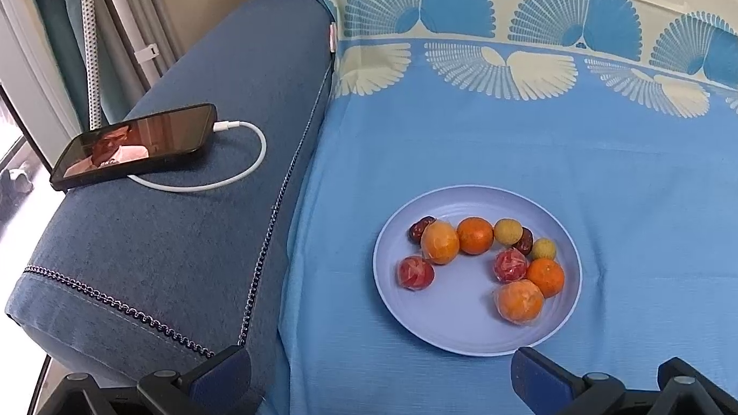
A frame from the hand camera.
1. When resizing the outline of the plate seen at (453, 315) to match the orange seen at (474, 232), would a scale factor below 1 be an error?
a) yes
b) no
b
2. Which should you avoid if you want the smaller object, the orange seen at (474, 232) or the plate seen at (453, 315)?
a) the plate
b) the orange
a
